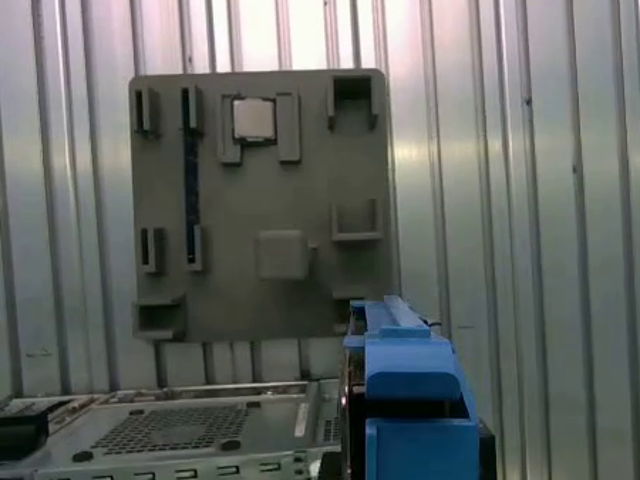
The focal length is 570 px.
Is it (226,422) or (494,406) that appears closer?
(226,422)

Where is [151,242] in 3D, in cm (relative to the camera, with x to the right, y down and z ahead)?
(-13.0, 0.2, 44.7)

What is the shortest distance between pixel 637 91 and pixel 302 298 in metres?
0.334

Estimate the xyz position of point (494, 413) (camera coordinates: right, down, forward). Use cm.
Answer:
(14.8, 14.8, 46.4)

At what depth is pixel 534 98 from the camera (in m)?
0.468

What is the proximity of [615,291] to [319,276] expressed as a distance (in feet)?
0.825

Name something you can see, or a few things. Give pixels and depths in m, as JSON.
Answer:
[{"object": "bright blue bracket", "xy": [411, 453], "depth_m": 0.102}]

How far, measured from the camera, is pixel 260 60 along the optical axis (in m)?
0.477

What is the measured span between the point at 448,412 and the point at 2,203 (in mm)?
480

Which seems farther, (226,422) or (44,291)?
(44,291)

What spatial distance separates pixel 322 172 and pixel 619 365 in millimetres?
301

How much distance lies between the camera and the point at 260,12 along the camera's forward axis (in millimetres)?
478

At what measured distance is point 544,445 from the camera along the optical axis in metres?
0.463

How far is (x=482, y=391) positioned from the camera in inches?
18.26

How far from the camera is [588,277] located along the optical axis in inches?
18.23

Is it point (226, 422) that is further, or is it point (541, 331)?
point (541, 331)

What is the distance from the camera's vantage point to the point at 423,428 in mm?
102

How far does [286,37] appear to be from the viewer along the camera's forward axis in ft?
1.563
